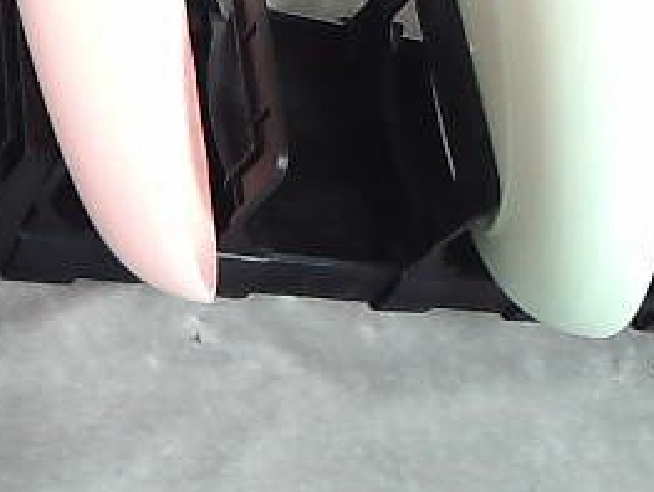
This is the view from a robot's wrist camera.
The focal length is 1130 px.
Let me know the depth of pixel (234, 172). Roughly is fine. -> 14 in
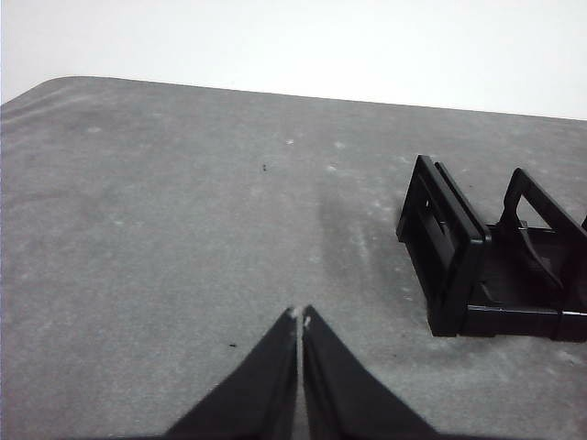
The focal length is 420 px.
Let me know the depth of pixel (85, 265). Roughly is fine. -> 12 in
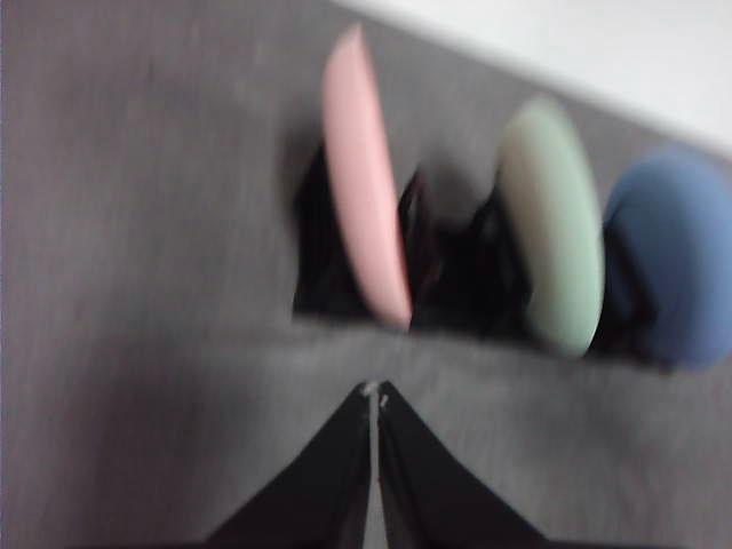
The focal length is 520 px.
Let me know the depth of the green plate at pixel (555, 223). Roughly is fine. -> 13 in
